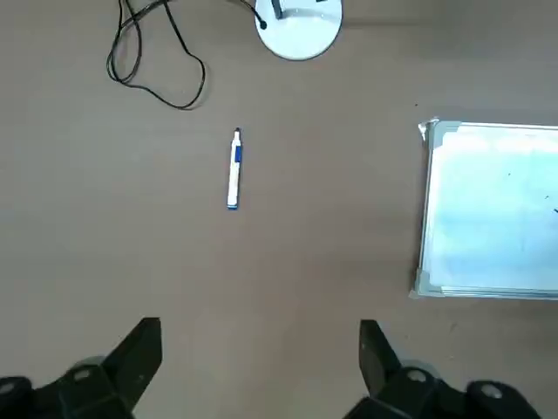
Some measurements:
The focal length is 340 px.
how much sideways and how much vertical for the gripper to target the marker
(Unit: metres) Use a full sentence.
Aiming the tool tip at the marker without moving forward requires 0.073m to the left and 0.111m up.
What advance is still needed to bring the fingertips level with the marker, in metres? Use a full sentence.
Along the gripper's pointing direction, the marker lies ahead of the fingertips by 0.422m.
